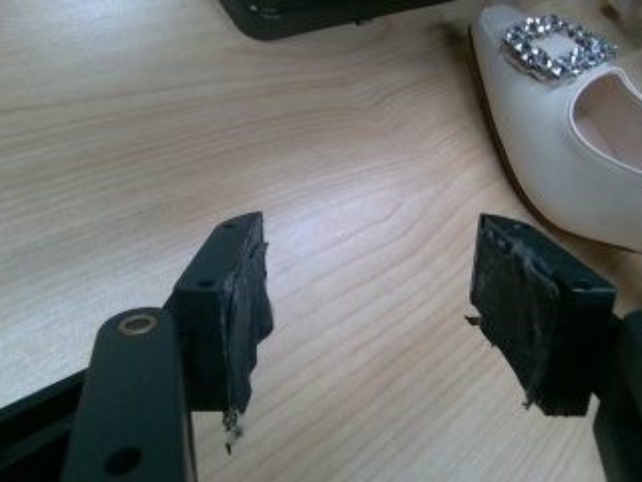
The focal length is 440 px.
deeper of the rhinestone buckle at (x=584, y=59) and the spot at pixel (x=422, y=380): rhinestone buckle at (x=584, y=59)
closer to camera (the spot at pixel (x=484, y=93) vs the spot at pixel (x=39, y=95)): spot at pixel (x=39, y=95)
closest to lens, the spot at pixel (x=510, y=386) or the spot at pixel (x=500, y=173): spot at pixel (x=510, y=386)
estimated 3D distance, the rhinestone buckle at (x=584, y=59) to the spot at pixel (x=39, y=95) (millimetres): 231
depth reading for the spot at pixel (x=29, y=55) (millimetres): 158
3D dist the spot at pixel (x=484, y=93) to the spot at pixel (x=422, y=380) (millimetres): 166
depth at the spot at pixel (x=338, y=444) (millimetres): 142
